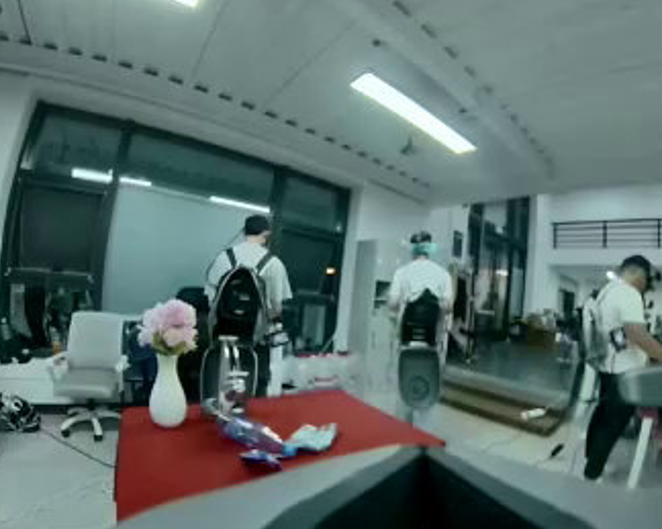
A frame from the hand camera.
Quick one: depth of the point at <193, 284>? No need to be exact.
The camera sees the point at <193, 284> at a depth of 3.1 m.
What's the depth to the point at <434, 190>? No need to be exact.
The depth of the point at <434, 190> is 4.4 m.
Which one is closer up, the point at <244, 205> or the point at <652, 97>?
Comparing the point at <244, 205> with the point at <652, 97>, the nearer to the camera is the point at <652, 97>.
